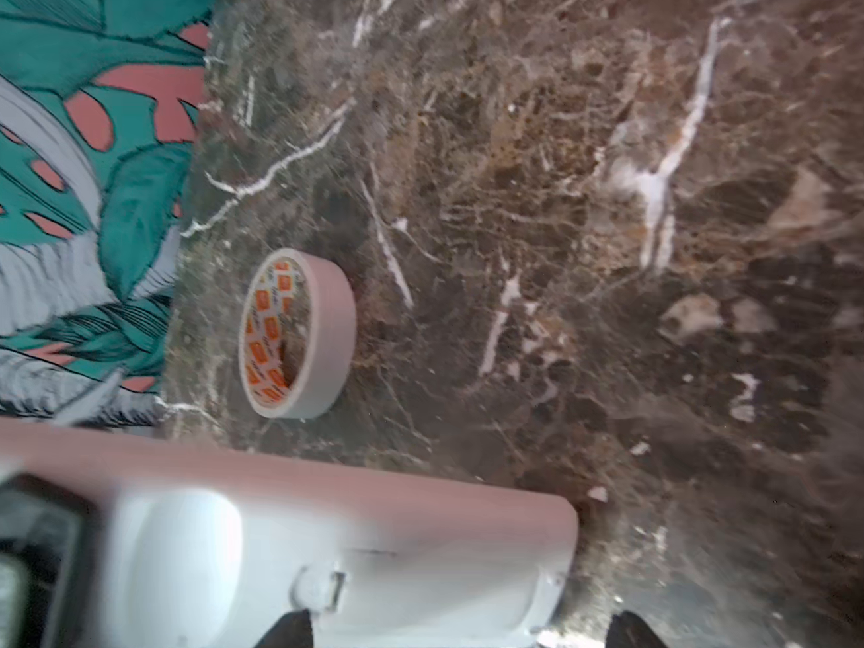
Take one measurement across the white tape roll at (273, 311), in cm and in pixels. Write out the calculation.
Real span ≈ 8.3 cm
Opposite edges: (289, 417), (305, 254)
Apparent span = √((305 - 289)² + (417 - 254)²) = 164 px
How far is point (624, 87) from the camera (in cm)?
15.0
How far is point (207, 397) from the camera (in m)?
0.378
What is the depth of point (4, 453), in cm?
8.5
